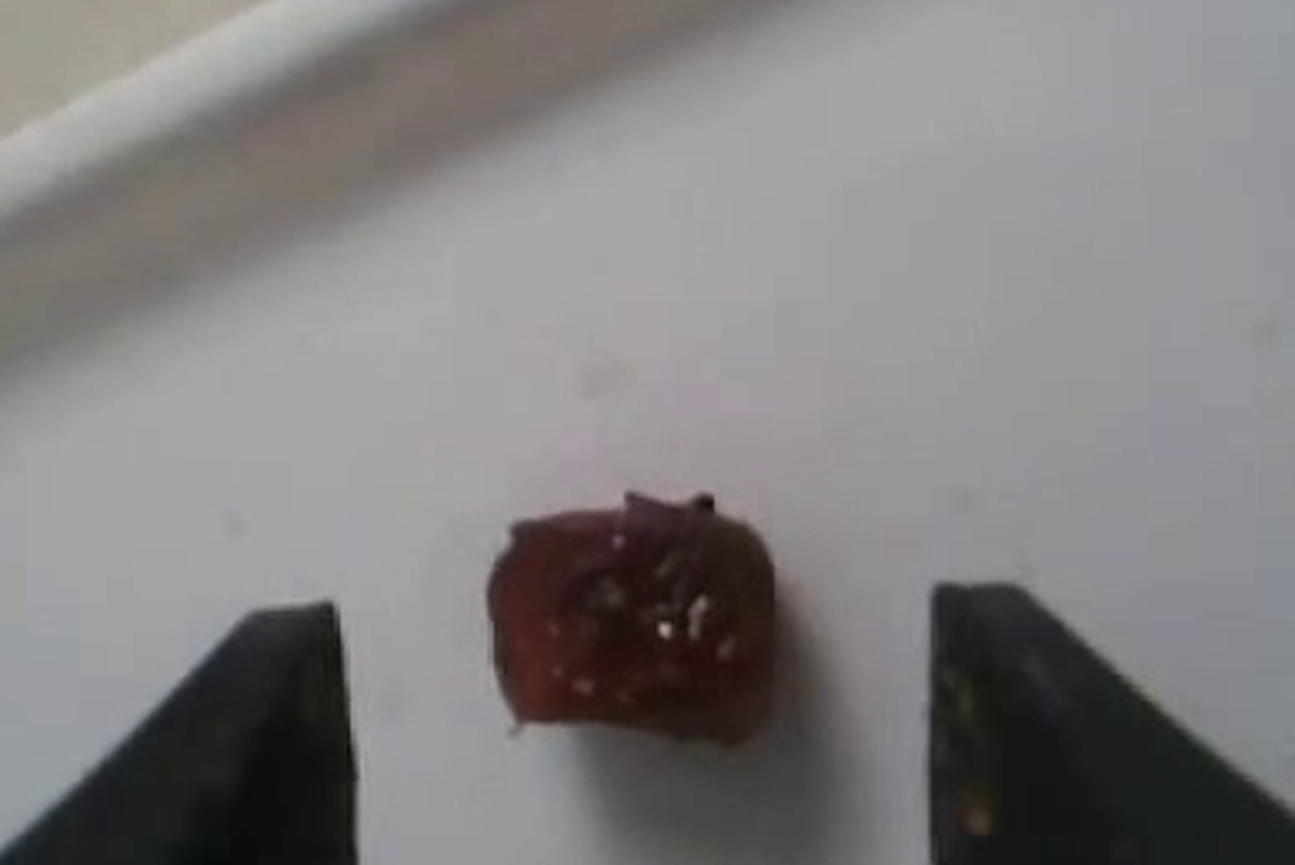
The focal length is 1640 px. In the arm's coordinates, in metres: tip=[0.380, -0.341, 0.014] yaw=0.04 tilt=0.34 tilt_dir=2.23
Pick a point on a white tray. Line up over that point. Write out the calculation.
White tray: at (862, 151)
Spot straight below the gripper: (656, 670)
Offset right in the picture ≈ 0.015 m
Offset up in the picture ≈ 0.041 m
Picture right, in the arm's axes = (cos(yaw), sin(yaw)) = (cos(0.04), sin(0.04)) = (0.999, 0.040)
Picture up, in the arm's axes = (-sin(yaw), cos(yaw)) = (-0.040, 0.999)
Move = offset right · picture right + offset up · picture up = 0.015 · (0.999, 0.040) + 0.041 · (-0.040, 0.999) = (0.013, 0.042) m
New position = tip + move = (0.380, -0.341) + (0.013, 0.042) = (0.393, -0.299) m
Distance to move = √(0.013² + 0.042²) = 0.044 m
Lined up before moving (within 0.02 m)? 0.044 ≥ 0.02, so no
